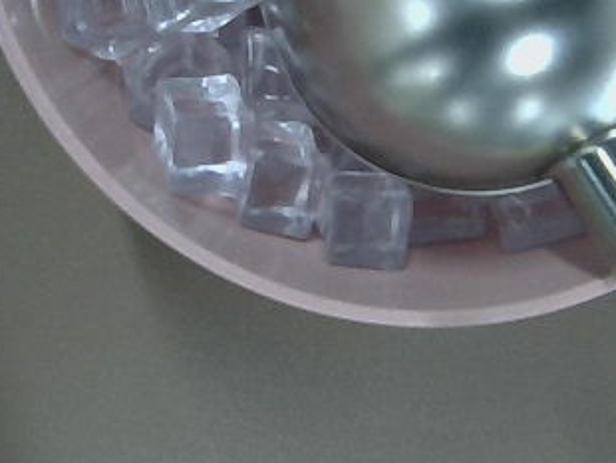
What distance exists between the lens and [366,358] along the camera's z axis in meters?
0.30

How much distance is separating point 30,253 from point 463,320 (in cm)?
14.7

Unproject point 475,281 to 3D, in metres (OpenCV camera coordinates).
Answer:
(0.039, 0.011, 0.219)

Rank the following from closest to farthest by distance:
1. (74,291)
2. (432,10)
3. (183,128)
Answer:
(432,10)
(183,128)
(74,291)

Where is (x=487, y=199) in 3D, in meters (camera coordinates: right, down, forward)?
(0.046, -0.008, 0.243)

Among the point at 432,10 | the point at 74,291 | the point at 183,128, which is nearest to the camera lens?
the point at 432,10

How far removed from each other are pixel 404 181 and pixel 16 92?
0.436 feet

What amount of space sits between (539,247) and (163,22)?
0.354 ft

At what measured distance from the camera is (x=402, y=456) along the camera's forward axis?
30.6cm

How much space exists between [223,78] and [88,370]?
11.5 centimetres

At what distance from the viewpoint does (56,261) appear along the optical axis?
0.938ft

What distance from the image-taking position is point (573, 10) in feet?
0.62

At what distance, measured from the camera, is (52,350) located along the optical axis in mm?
288

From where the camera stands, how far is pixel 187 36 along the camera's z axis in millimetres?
226

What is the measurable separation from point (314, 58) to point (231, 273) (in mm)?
54

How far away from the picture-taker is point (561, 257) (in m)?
0.22

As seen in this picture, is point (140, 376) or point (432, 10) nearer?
point (432, 10)

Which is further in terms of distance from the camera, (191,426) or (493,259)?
(191,426)

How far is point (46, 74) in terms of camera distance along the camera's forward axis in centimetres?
19.3

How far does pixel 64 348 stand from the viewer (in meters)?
0.29

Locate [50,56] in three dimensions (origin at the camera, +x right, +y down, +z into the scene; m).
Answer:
(-0.058, -0.039, 0.200)

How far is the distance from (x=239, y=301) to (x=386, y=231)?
0.09 meters

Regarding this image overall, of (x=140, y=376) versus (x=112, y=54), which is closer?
(x=112, y=54)
